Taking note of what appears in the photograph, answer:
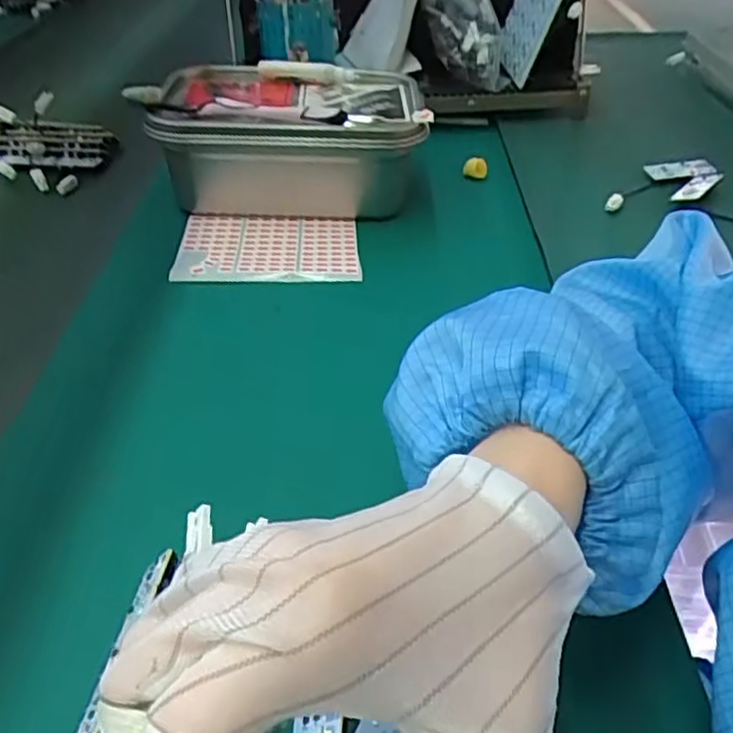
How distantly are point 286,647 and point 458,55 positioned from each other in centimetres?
79.2

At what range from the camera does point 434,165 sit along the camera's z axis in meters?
0.66

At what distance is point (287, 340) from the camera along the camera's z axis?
0.58 metres

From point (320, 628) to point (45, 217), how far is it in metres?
0.63

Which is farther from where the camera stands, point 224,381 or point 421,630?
point 224,381

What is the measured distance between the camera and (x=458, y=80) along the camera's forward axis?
81.0 cm

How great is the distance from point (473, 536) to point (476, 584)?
0.01m

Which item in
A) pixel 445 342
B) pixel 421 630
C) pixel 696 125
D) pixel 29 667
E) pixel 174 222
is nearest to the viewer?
pixel 421 630

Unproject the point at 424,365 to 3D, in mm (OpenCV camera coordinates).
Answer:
(23, -1, 269)

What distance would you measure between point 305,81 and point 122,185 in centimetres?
21.5

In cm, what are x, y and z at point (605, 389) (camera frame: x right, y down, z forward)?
(7.8, 0.8, 22.5)

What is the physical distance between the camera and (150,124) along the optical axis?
0.57 metres

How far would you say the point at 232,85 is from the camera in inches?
25.38

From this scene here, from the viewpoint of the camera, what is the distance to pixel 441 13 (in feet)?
2.64

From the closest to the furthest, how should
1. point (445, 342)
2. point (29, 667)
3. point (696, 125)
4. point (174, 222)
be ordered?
point (445, 342) < point (29, 667) < point (174, 222) < point (696, 125)

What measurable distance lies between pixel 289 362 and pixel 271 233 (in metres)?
0.13

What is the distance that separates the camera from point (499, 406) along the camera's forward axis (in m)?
0.24

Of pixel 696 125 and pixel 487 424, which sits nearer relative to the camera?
pixel 487 424

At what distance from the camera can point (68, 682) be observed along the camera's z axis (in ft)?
1.77

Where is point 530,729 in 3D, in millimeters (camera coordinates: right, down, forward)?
(37, 82, 155)

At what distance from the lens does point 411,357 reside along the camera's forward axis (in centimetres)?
27.3

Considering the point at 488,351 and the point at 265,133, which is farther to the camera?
the point at 265,133

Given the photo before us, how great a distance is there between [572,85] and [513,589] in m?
0.76
